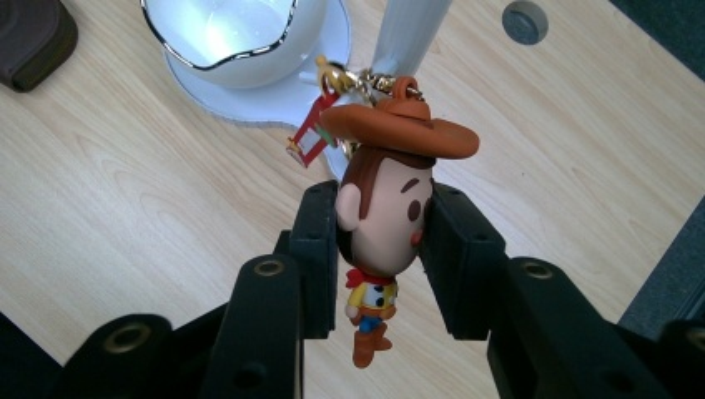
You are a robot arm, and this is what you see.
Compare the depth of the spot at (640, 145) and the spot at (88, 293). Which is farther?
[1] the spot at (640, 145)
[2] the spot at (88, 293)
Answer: [1] the spot at (640, 145)
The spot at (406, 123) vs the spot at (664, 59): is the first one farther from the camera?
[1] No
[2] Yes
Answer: [1] No
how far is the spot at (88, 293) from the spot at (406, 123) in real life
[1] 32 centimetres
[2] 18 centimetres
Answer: [1] 32 centimetres
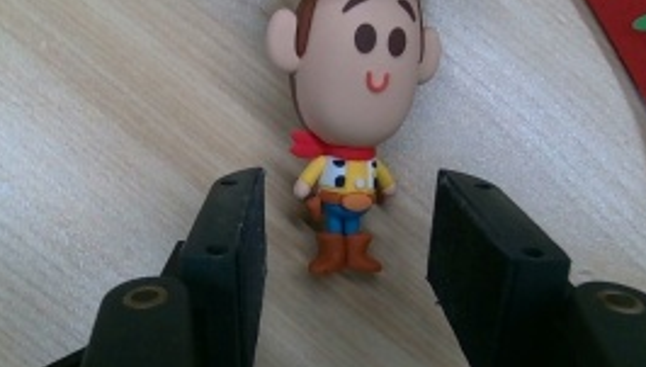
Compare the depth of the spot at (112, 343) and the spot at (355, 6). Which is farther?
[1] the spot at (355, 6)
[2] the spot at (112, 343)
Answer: [1] the spot at (355, 6)
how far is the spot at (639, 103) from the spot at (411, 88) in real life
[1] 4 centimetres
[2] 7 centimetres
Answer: [2] 7 centimetres
